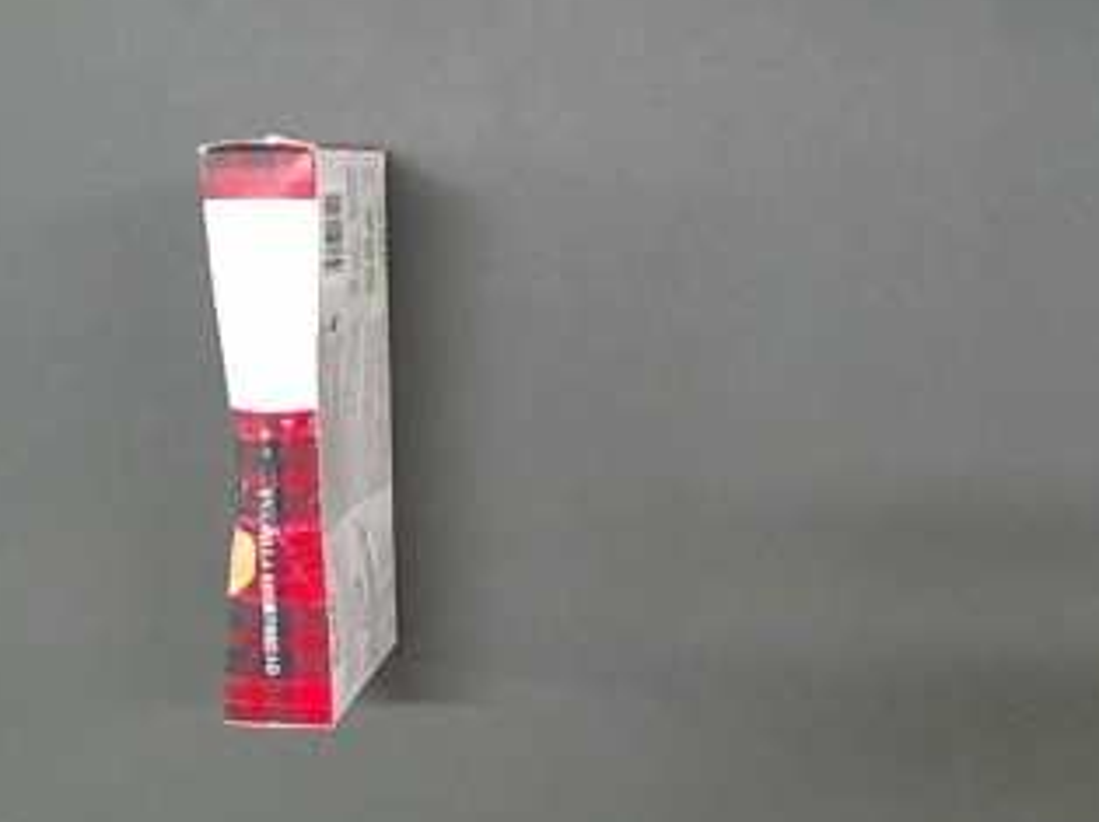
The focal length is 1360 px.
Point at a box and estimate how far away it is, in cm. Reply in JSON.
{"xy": [292, 208], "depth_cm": 44.4}
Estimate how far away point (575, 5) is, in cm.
52.8
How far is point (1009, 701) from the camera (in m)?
0.582
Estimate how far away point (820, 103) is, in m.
0.535
